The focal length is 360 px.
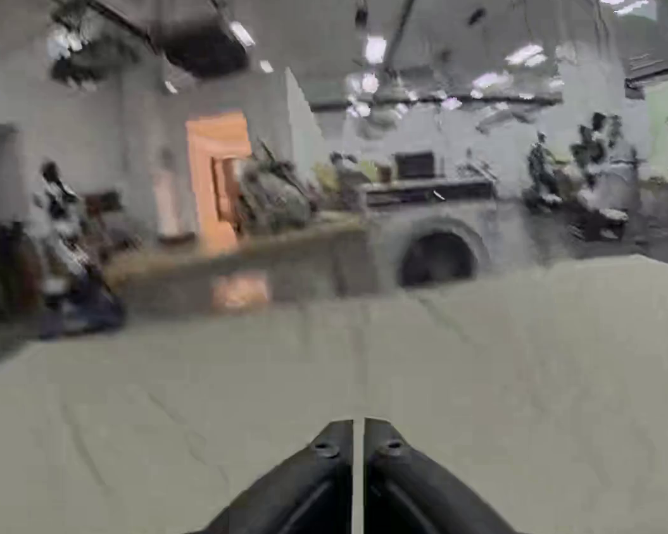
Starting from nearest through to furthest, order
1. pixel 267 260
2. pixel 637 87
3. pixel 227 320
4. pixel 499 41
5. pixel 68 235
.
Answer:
pixel 227 320
pixel 267 260
pixel 68 235
pixel 637 87
pixel 499 41

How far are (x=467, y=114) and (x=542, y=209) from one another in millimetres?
2700

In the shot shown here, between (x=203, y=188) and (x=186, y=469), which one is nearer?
(x=186, y=469)

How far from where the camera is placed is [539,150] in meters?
6.02

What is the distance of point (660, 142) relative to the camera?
3.47 meters

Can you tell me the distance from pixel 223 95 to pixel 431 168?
4564mm

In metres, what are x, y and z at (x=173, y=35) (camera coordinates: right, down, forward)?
(-2.429, -3.415, 4.318)

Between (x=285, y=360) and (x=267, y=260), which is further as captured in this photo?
(x=267, y=260)

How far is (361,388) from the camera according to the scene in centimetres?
54.8

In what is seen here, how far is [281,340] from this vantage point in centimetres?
76.9

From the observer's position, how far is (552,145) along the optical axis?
616.7 centimetres

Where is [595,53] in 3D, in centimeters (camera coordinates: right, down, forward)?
(478.9, -397.3, 471.4)

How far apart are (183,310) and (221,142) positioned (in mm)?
6169

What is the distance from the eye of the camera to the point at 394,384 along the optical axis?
0.55 metres

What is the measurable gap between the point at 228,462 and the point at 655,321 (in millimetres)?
819

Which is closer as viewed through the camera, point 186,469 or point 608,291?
point 186,469

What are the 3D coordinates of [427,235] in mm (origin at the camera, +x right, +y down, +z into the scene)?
(403, -136, 1524)

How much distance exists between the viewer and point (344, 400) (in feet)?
1.71

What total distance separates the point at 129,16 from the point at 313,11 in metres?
4.79

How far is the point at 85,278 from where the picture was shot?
313.8 cm

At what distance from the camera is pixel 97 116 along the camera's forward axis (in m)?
4.95

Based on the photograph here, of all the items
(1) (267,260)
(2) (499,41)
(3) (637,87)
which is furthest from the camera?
(2) (499,41)

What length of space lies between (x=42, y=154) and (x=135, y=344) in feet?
16.38
